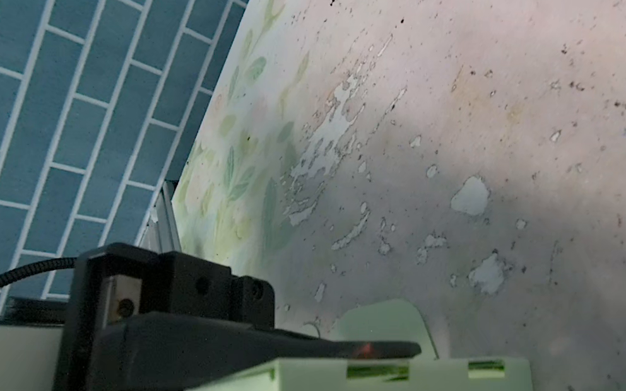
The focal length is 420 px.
Q1. Quick sanity check: point (117, 261) more than 39 cm out from the camera?
A1. No

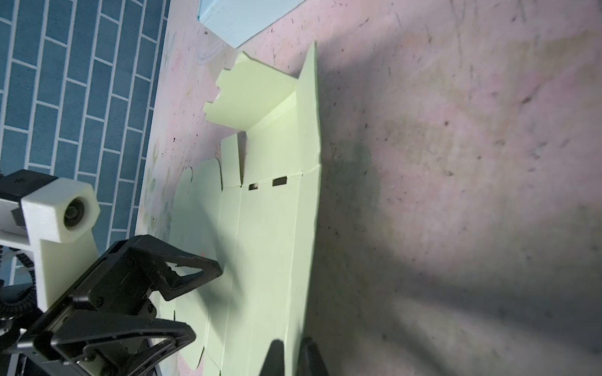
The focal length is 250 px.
Q2. Quick sanity check: point (51, 287) more than 7 cm out from the camera?
A2. Yes

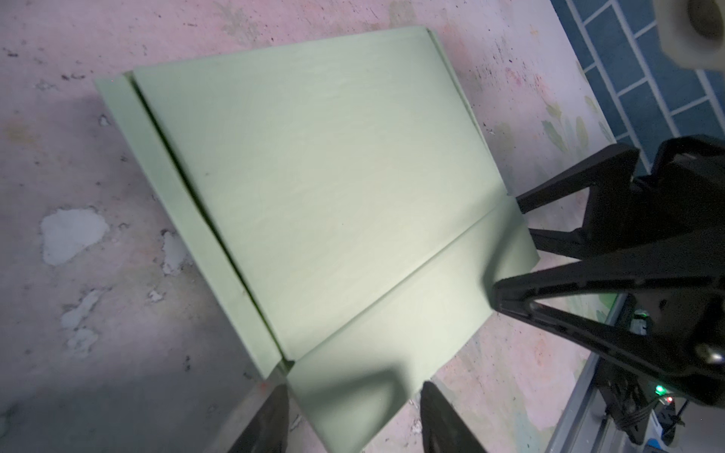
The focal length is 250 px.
Q3. Quick sanity check: point (409, 233) more than 9 cm out from the camera?
A3. Yes

